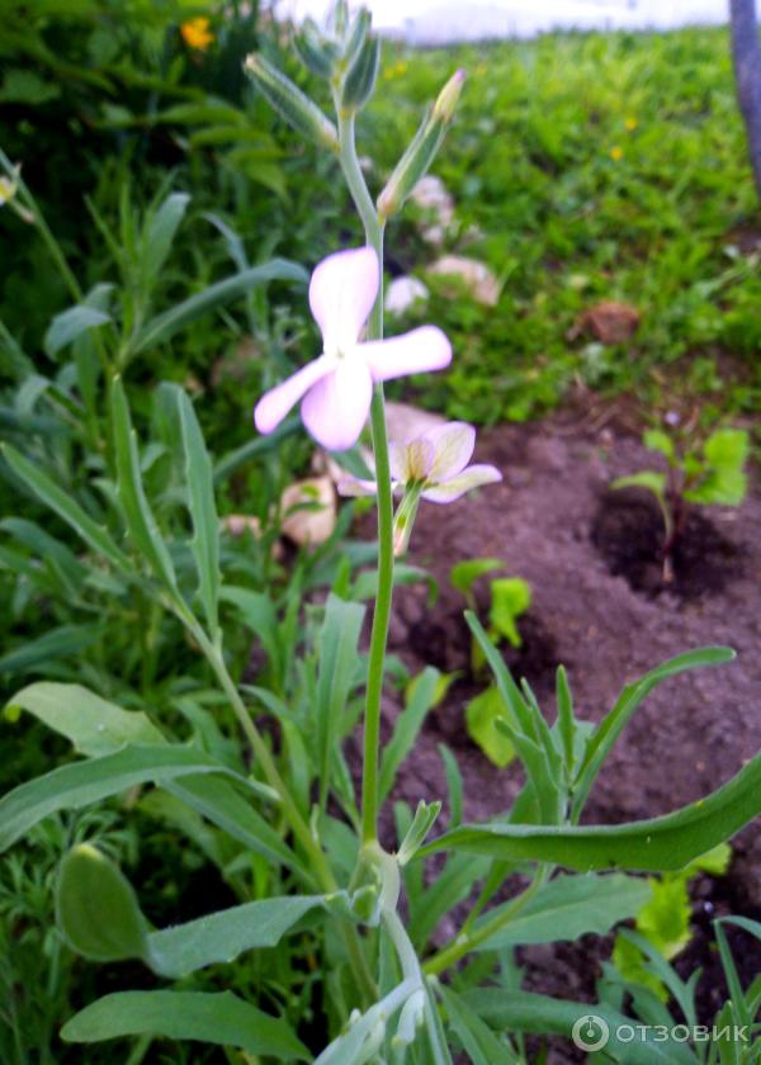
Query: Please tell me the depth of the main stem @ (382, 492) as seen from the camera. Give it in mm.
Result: roughly 158 mm
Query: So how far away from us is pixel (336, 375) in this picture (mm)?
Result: roughly 140 mm
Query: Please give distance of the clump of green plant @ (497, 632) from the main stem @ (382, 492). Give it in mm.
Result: roughly 191 mm
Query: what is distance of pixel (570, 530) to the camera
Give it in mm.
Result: roughly 386 mm
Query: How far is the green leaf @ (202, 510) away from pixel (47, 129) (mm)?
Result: roughly 284 mm
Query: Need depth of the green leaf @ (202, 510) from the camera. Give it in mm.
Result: roughly 217 mm
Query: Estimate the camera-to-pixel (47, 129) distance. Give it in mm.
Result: roughly 437 mm
